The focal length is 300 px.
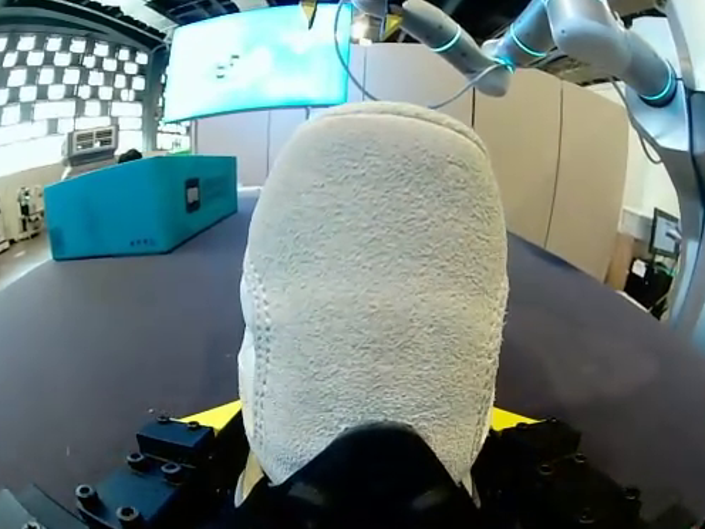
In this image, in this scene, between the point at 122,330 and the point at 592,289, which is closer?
the point at 122,330

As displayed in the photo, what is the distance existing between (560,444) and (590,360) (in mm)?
177

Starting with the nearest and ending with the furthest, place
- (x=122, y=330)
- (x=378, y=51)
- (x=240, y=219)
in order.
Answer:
1. (x=122, y=330)
2. (x=240, y=219)
3. (x=378, y=51)

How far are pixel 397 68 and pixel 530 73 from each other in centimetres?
109.4

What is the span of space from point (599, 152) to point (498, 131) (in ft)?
3.50

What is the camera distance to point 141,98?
4.15 meters

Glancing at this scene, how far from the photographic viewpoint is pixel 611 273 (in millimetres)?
2137

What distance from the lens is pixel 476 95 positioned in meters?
1.87

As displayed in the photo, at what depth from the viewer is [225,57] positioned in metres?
1.24

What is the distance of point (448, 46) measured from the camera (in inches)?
20.92

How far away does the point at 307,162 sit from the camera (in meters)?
0.05

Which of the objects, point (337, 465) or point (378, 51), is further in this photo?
point (378, 51)

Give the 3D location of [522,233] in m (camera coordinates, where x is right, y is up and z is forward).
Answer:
(1.407, 0.281, 2.215)

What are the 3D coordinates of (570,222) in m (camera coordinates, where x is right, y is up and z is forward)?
(1.914, 0.418, 2.133)

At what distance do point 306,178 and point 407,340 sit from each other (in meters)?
0.03

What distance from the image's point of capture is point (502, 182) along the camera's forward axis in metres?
2.09

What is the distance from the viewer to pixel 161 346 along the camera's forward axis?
17.4 centimetres

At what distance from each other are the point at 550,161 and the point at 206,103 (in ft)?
8.15

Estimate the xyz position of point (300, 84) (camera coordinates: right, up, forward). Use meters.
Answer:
(-0.271, 0.938, 1.346)

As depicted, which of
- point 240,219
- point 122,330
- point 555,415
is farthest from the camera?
point 240,219

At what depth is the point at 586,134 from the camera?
183.6 cm

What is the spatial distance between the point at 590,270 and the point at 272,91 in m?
3.02
